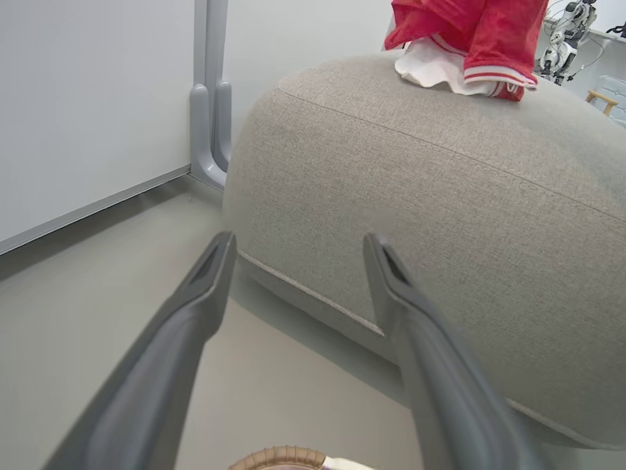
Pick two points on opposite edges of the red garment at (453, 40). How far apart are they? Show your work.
Real size ≈ 15.4 cm
Opposite edges: (390, 33), (535, 50)
Apparent size = sqrt((535 - 390)^2 + (50 - 33)^2) = 146 px
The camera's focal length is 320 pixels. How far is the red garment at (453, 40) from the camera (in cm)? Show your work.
Distance from the camera = focal length * real size / apparent size = 320 * 15.4 / 146 = 33.8 cm
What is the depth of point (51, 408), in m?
0.33
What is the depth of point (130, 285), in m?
0.47
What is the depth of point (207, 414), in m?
0.36
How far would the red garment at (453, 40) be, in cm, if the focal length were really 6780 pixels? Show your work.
Distance from the camera = focal length * real size / apparent size = 6780 * 15.4 / 146 = 715.2 cm
